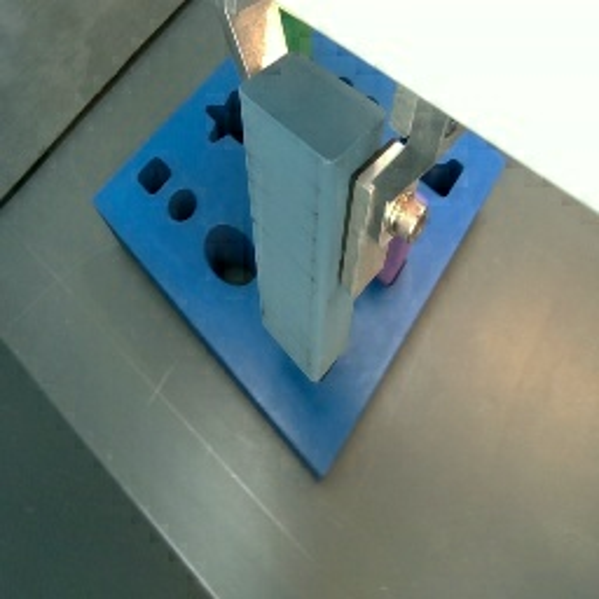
Distance of the surface at (562,548) from the lens?
Answer:
Maybe 24.3 cm.
Guess how far the surface at (588,326) is from the lens.
Answer:
Looks like 29.1 cm.
Which is closest to the camera between the surface at (256,504) and the surface at (263,127)?
Answer:
The closer one is the surface at (263,127).
distance camera the surface at (314,499)
Answer:
Maybe 25.5 cm.
Depth check: is the surface at (513,401) in front of the surface at (57,239) from the camera's point of view?
Answer:
Yes
